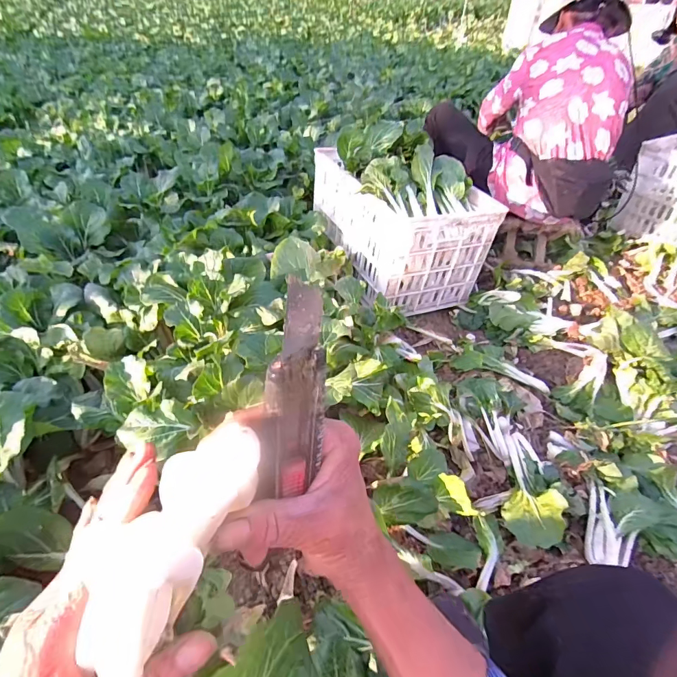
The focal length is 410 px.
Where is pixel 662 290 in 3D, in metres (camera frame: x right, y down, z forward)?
(1.019, -0.150, 1.285)

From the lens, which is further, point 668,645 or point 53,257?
point 53,257

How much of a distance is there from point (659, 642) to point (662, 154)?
160.2 centimetres

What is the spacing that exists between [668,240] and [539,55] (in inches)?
30.01

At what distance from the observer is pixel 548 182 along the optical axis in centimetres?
109.8

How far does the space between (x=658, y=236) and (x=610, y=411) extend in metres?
0.83

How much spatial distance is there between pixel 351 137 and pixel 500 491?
0.96 metres

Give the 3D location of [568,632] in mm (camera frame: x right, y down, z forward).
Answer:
(156, 199, 277)

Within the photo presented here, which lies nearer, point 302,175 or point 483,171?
point 483,171

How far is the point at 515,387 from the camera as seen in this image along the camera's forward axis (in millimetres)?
994

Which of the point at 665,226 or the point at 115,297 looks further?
the point at 665,226

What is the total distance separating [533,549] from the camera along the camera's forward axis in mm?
698

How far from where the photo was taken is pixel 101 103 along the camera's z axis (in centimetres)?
206.8

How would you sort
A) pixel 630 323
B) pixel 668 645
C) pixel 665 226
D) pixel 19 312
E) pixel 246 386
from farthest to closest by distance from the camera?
1. pixel 665 226
2. pixel 630 323
3. pixel 19 312
4. pixel 246 386
5. pixel 668 645

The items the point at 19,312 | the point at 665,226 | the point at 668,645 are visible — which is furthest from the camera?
the point at 665,226

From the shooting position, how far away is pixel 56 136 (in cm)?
172.7

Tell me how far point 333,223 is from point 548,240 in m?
0.72

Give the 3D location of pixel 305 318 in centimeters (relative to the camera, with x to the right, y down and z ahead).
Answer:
(-1.4, -0.9, 17.6)

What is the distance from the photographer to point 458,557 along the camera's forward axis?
2.246 ft

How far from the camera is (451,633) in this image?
256 mm

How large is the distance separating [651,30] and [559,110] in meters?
1.50

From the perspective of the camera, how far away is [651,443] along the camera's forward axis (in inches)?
33.23

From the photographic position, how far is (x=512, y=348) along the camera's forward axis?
1.13 m
